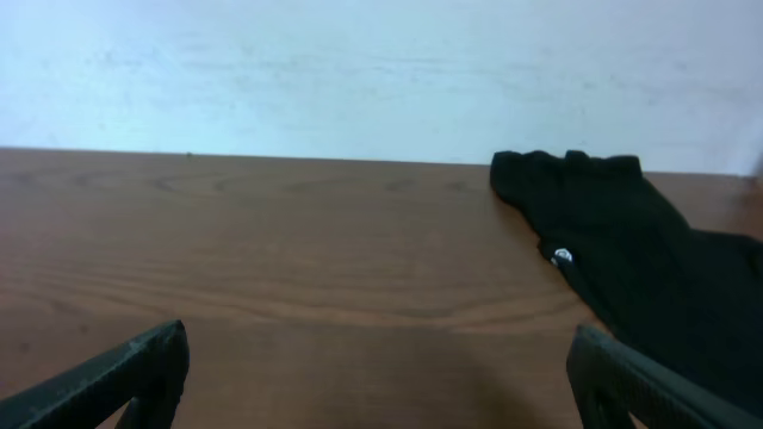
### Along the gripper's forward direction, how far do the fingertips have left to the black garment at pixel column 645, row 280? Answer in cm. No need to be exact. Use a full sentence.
The black garment at pixel column 645, row 280 lies ahead of the gripper tips, along the gripper axis, by 23 cm.

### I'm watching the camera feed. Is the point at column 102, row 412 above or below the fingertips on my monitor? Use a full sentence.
In the picture, the point at column 102, row 412 is below the fingertips.

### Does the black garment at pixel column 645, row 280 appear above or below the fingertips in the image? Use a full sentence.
In the image, the black garment at pixel column 645, row 280 is above the fingertips.

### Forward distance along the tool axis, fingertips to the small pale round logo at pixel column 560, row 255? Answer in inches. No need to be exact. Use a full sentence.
Along the gripper's pointing direction, the small pale round logo at pixel column 560, row 255 lies ahead of the fingertips by 10 in.

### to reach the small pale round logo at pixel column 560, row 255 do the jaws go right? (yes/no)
yes

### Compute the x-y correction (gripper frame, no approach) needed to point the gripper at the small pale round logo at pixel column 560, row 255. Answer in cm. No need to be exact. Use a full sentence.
Aligning the claw with the small pale round logo at pixel column 560, row 255 in the gripper's own frame takes 18 cm right and 13 cm down.

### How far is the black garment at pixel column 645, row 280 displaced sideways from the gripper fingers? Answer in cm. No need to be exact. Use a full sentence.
The off-center distance of the black garment at pixel column 645, row 280 from the gripper centerline is 25 cm right.

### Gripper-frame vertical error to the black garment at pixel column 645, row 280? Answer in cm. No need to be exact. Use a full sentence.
The gripper's vertical error to the black garment at pixel column 645, row 280, expressed in its own frame, is 13 cm down.

